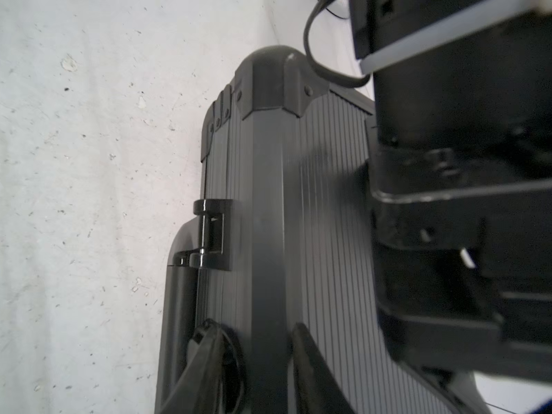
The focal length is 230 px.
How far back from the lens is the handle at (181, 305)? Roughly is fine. Roughly 13 centimetres from the viewpoint.
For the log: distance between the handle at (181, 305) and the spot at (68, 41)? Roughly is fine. About 18 centimetres, straight-line.
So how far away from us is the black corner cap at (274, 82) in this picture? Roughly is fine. 12 centimetres or so.
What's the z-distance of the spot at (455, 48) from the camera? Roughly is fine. I'd estimate 7 centimetres.
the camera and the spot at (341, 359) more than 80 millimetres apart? Yes
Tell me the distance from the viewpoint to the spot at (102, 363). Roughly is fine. About 13 centimetres.
